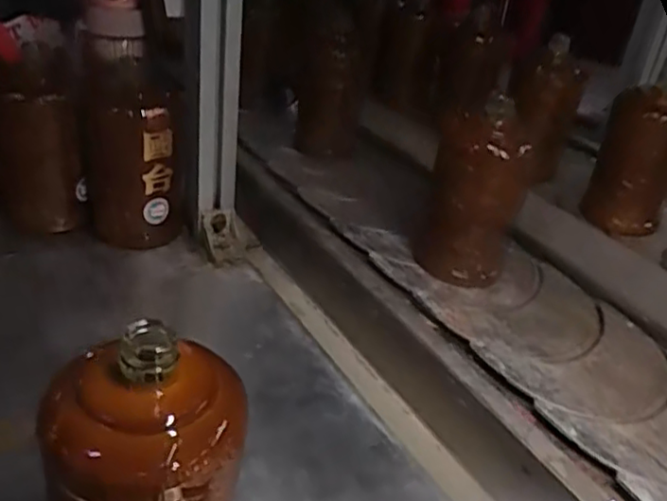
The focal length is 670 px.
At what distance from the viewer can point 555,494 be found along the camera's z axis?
1.579 ft

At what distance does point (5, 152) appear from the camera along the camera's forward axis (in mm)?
760

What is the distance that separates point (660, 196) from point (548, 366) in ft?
1.188

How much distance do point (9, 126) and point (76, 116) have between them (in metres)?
0.091

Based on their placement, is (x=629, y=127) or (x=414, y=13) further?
(x=414, y=13)

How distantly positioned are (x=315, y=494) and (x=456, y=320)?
22.6cm

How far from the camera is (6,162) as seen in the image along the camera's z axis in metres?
0.762

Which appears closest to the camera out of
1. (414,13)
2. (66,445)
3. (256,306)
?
(66,445)

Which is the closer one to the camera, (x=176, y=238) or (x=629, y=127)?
(x=176, y=238)

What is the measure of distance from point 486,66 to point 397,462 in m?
0.804

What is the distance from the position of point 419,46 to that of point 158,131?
667mm

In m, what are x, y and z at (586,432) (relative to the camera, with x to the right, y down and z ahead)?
(0.191, 0.138, 0.508)

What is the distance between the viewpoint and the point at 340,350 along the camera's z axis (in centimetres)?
65.5

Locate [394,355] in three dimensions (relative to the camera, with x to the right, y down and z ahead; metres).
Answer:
(0.056, 0.097, 0.614)

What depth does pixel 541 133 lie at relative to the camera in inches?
37.11

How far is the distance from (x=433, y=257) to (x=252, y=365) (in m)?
0.235

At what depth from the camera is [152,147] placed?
69.5cm

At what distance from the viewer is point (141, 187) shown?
703 mm

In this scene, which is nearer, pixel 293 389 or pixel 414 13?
pixel 293 389

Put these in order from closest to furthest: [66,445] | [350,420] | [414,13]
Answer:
[66,445] → [350,420] → [414,13]

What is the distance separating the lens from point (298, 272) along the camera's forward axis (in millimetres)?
749

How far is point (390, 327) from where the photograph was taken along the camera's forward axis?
61.0 centimetres

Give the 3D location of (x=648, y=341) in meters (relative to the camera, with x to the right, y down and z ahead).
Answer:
(0.295, 0.085, 0.630)
